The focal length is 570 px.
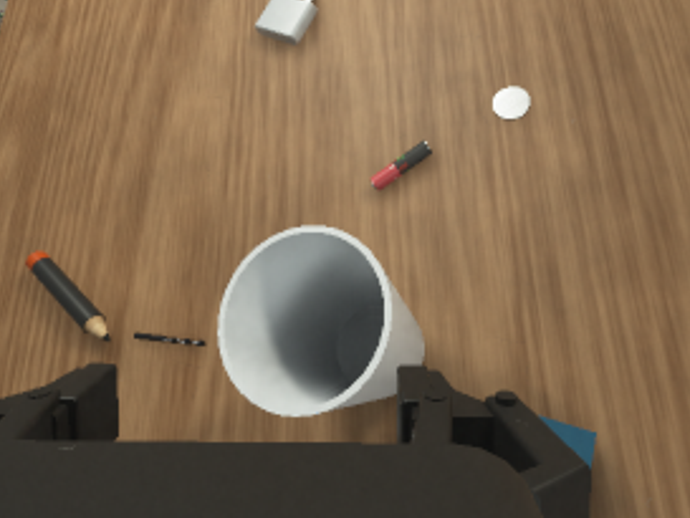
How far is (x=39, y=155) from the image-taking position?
504 mm

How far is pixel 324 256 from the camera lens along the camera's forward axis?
0.283 m

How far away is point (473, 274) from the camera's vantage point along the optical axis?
1.117ft

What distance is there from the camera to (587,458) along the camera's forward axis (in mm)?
259

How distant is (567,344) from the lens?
0.312 meters

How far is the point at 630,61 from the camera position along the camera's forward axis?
0.339 metres

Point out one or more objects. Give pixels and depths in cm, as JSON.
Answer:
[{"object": "marker", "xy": [66, 294], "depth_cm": 42.6}, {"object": "cup", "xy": [314, 324], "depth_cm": 33.0}, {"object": "charger", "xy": [289, 16], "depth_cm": 43.0}, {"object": "battery", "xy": [400, 165], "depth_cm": 36.5}, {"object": "coin", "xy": [511, 104], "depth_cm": 35.7}]

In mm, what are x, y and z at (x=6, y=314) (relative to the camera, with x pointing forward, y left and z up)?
(464, 267, -41)

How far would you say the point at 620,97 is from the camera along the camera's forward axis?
1.101 ft

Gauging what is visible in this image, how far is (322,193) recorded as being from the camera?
0.392m

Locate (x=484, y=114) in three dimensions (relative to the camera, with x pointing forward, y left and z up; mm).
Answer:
(365, -93, 97)
